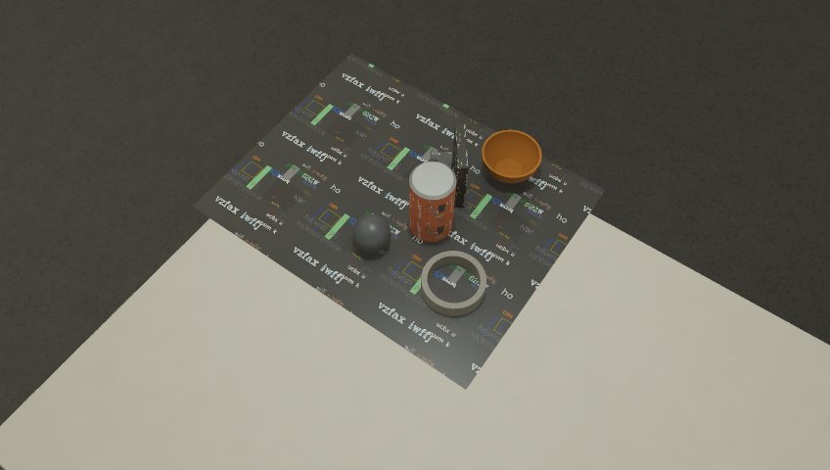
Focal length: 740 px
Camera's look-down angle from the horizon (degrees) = 59
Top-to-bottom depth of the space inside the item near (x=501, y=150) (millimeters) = 42
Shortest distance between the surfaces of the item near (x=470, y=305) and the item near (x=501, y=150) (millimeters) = 137
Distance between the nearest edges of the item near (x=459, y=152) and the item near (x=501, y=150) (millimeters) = 29
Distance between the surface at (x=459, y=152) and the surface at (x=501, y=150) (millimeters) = 138
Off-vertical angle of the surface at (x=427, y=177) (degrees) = 90
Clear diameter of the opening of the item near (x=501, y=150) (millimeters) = 86
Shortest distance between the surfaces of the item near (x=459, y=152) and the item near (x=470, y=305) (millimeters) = 90
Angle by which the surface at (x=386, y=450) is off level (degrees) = 0
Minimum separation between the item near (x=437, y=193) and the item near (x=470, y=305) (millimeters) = 31
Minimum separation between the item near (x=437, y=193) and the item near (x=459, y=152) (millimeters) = 15
